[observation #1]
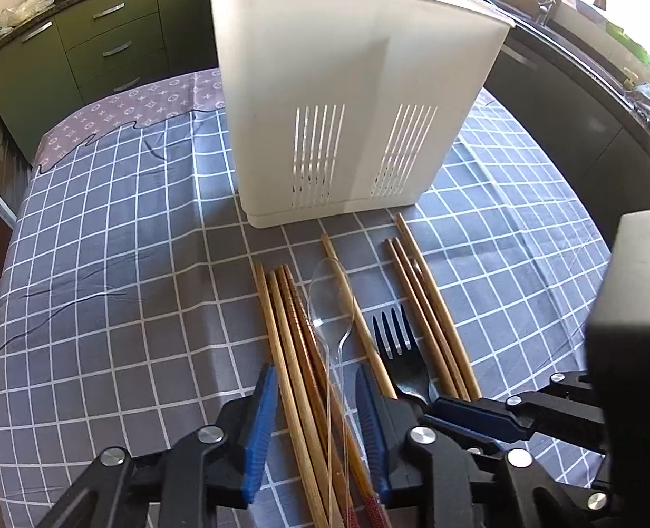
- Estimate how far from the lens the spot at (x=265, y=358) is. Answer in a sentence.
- The depth is 0.173 meters.
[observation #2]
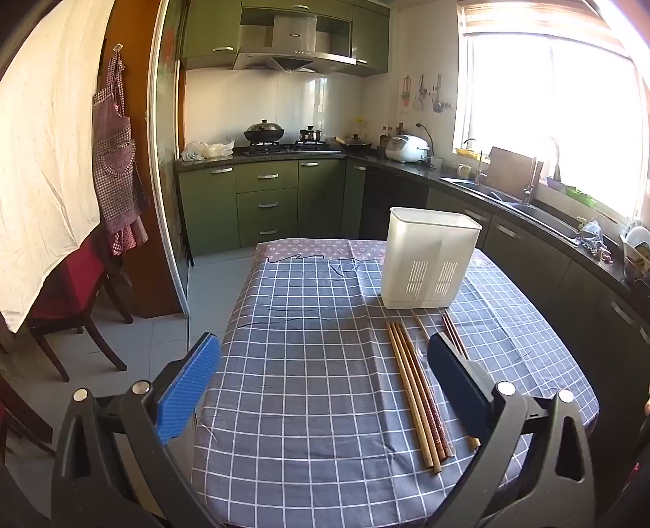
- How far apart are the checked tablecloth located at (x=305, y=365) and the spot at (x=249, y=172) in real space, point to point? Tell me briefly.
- Best guess: 1.606 meters.
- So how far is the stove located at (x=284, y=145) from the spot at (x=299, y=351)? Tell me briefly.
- Around 2.003 meters, point to point.
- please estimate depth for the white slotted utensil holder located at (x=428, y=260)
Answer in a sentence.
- I'd say 0.350 meters.
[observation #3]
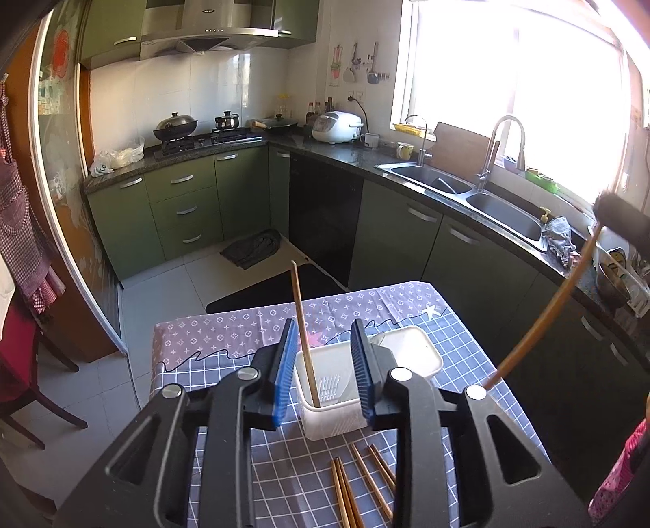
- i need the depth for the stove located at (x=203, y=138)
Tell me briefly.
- Depth: 1.519 meters.
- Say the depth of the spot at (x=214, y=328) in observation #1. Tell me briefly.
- 0.178 meters or so.
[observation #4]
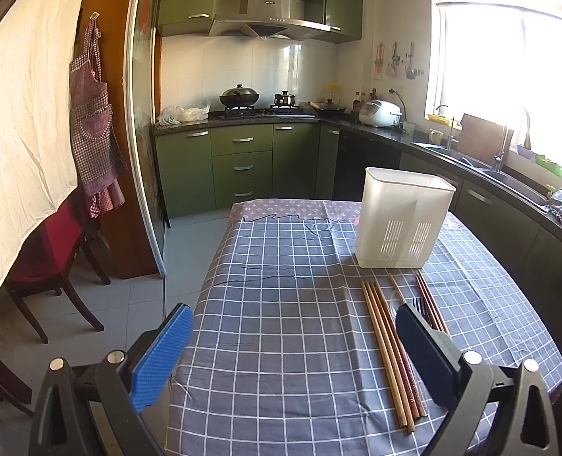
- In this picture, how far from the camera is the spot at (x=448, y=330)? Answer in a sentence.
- The depth is 0.259 meters.
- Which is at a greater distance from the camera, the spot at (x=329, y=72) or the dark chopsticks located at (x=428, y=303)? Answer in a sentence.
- The more distant is the spot at (x=329, y=72).
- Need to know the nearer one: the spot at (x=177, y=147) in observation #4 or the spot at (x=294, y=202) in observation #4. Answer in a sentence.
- It looks like the spot at (x=294, y=202) in observation #4 is nearer.
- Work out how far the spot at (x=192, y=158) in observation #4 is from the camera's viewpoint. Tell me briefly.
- 1.639 meters or so.
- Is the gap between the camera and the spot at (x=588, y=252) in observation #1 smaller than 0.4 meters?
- yep
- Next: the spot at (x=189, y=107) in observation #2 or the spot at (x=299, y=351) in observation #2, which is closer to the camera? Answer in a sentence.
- The spot at (x=299, y=351) in observation #2 is nearer the lens.
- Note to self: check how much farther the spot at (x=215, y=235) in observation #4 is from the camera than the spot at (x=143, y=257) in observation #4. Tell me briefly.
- Around 0.503 meters deeper.
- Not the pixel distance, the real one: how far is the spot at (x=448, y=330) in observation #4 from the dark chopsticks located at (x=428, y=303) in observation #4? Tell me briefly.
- approx 0.057 meters
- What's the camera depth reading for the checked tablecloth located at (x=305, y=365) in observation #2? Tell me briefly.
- 0.303 meters, roughly.
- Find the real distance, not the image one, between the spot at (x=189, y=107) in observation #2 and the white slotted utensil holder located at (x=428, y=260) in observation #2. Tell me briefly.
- Somewhere around 2.218 meters.
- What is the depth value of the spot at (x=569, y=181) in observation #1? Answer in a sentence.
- The camera is 0.625 meters from the spot at (x=569, y=181) in observation #1.
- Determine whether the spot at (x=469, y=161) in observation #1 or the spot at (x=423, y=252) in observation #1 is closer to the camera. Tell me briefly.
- Looks like the spot at (x=423, y=252) in observation #1.
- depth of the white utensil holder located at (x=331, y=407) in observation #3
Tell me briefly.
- Around 0.183 meters.
